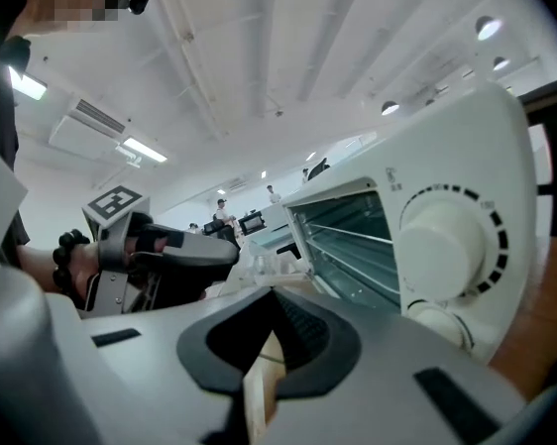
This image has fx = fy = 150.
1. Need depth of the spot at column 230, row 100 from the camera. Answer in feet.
8.2
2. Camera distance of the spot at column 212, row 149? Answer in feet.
11.5
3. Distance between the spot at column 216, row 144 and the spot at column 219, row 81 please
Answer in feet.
5.7
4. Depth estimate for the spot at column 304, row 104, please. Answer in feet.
11.7
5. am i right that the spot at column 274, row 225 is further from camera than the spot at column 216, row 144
no
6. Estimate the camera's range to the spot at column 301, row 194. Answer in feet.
0.7
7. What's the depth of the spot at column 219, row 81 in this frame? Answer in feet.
6.3
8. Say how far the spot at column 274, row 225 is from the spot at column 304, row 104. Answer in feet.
13.5
